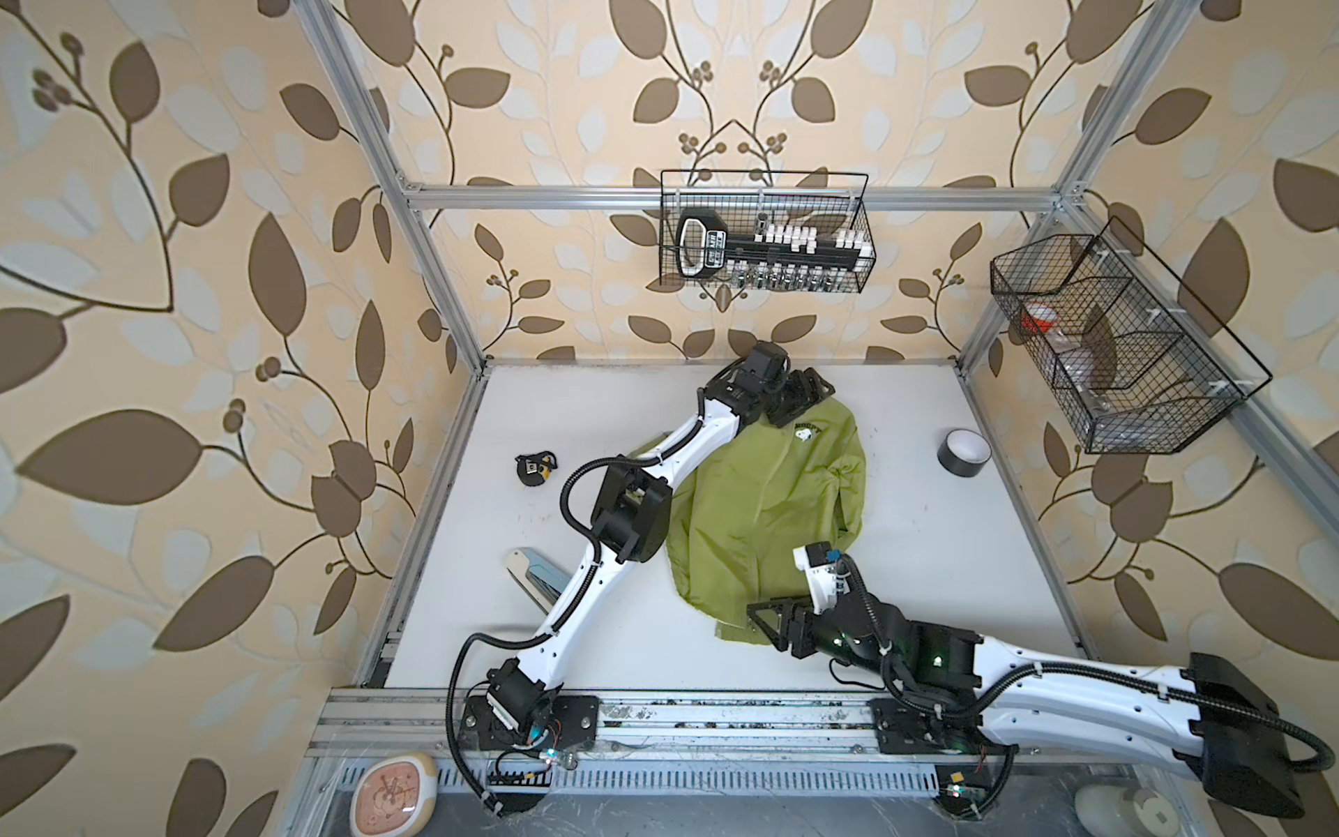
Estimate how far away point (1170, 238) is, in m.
0.75
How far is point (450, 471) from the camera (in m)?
1.07
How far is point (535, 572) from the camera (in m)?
0.88
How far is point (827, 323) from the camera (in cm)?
118.8
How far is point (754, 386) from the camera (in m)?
0.83
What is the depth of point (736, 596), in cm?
84.1
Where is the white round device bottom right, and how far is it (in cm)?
(1110, 810), 63.8 cm
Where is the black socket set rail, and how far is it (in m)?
(767, 256), 0.860 m
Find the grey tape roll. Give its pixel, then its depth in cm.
(962, 453), 105.9 cm
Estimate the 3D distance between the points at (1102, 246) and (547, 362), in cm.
110.5
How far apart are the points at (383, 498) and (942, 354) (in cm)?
124.7
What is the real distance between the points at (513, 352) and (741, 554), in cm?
73.9
